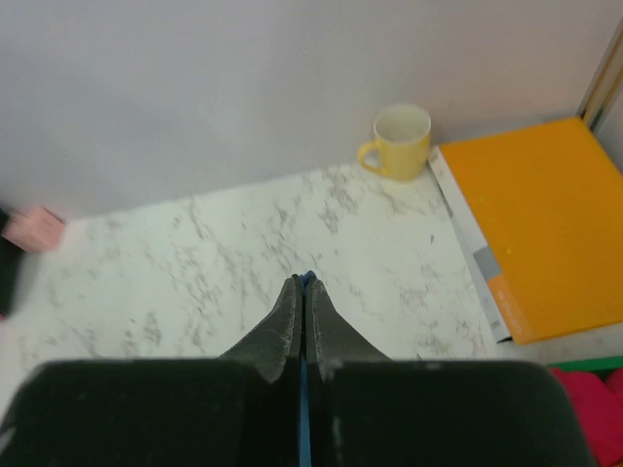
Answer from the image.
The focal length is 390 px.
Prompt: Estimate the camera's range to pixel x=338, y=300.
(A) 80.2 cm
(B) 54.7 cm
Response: (B)

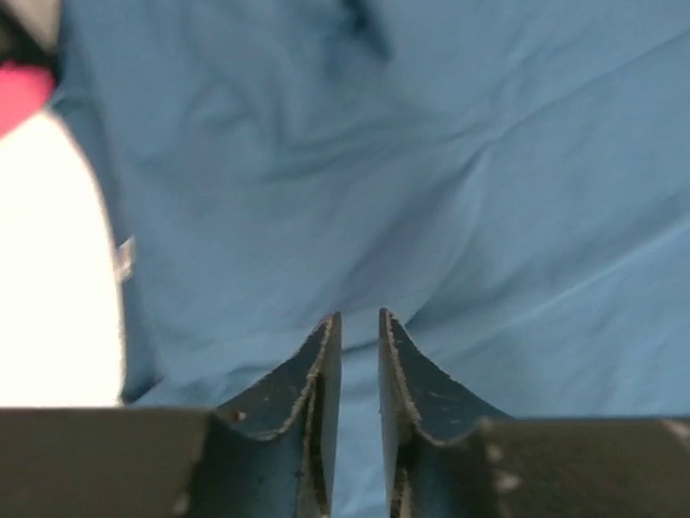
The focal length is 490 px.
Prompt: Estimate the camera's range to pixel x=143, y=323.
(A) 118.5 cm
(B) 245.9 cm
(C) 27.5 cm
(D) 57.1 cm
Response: (C)

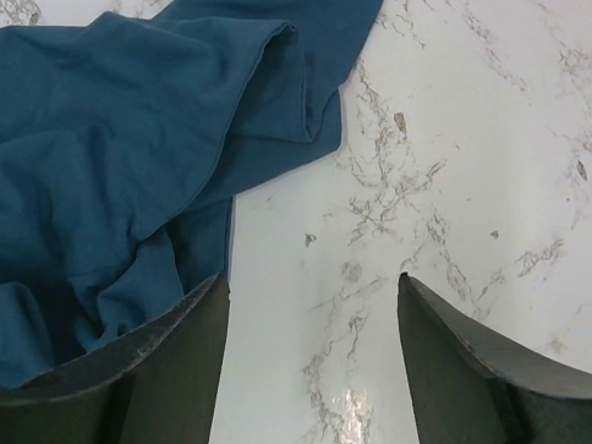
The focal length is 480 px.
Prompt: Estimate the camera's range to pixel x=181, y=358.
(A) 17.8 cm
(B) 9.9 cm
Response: (B)

